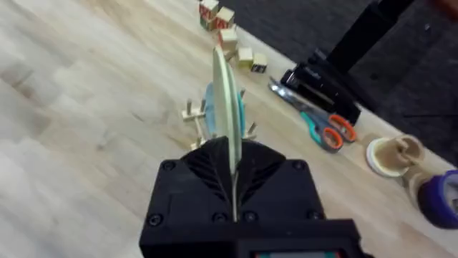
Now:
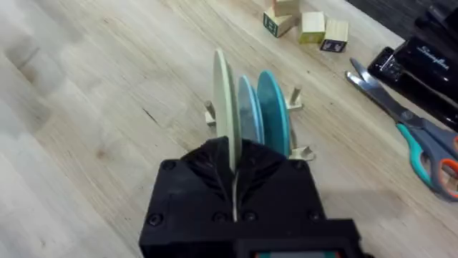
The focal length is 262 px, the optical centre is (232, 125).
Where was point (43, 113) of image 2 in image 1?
[43, 121]
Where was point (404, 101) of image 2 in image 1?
[302, 99]
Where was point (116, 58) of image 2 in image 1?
[105, 78]
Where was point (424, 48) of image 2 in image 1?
[307, 67]
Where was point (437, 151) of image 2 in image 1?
[322, 125]
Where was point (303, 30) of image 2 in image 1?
[240, 59]
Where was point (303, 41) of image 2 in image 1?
[239, 66]
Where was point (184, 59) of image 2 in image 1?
[160, 78]
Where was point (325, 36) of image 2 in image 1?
[253, 63]
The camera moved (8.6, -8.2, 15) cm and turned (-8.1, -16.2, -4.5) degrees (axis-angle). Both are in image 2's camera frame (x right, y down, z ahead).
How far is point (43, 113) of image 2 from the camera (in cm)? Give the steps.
Same point in image 1: (43, 121)
Lens distortion: small
Corrected for the turn = (43, 121) rotated by (8.1, 16.2, 4.5) degrees = (139, 76)
Disparity in x = 139 − 43 = 96 px
Pixels from centre = 139 − 232 = -93 px
Depth = (focal length × move right − pixels from centre × move ahead) / disparity = (262 × 8.6 − (-93) × 15) / 96 = (2253.2 − (-1395)) / 96 = 3648.2 / 96 = 38.0 cm
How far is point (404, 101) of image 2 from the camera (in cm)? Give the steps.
Same point in image 1: (302, 99)
Lens distortion: small
Corrected for the turn = (302, 99) rotated by (8.1, 16.2, 4.5) degrees = (397, 64)
Disparity in y = 64 − 101 = -37 px
Pixels from centre = 64 − 125 = -61 px
Depth = (focal length × move down − pixels from centre × move ahead) / disparity = (262 × (-8.2) − (-61) × 15) / (-37) = (-2148.4 − (-915)) / (-37) = -1233.4 / (-37) = 33.3 cm
